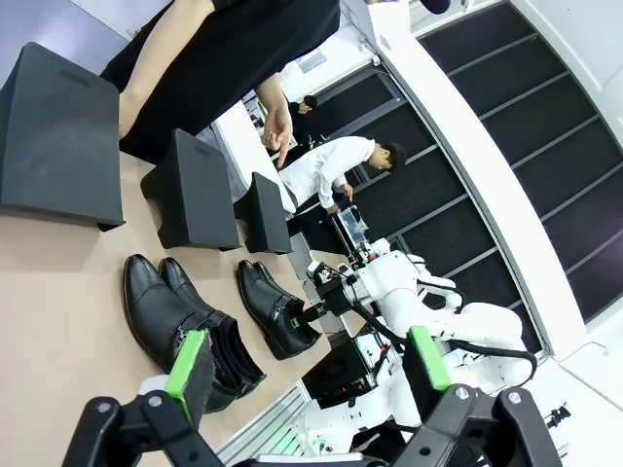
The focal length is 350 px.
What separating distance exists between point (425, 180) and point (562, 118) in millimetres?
2198

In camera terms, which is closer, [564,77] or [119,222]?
[119,222]

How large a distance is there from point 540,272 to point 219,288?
166.61 inches

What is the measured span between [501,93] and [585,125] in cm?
129.4

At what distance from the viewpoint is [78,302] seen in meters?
0.395

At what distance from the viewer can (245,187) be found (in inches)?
53.62

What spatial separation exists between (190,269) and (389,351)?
2.106 m

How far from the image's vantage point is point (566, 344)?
3409mm

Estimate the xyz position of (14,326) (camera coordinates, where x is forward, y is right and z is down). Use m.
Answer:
(0.283, -0.330, 0.098)

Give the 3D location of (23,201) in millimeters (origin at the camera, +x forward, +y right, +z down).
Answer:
(307, -328, -42)

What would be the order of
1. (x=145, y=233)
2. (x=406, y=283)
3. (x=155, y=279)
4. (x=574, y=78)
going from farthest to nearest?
(x=574, y=78)
(x=406, y=283)
(x=145, y=233)
(x=155, y=279)

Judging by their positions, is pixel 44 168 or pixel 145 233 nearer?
pixel 44 168

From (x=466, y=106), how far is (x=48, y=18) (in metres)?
4.742

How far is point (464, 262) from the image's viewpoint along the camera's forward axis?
4.402 meters

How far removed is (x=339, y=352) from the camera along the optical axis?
2117 millimetres

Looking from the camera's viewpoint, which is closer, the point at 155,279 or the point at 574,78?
the point at 155,279

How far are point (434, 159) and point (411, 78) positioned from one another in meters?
1.227

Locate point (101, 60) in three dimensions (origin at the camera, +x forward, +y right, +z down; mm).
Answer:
(1934, -1459, -1241)

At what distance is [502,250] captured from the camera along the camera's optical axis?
412.9cm

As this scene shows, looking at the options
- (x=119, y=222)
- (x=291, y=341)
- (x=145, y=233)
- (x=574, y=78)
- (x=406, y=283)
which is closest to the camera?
(x=119, y=222)

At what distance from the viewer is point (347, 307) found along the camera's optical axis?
0.838 metres

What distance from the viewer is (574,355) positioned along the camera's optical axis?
314.1 cm

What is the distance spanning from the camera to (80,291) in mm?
407
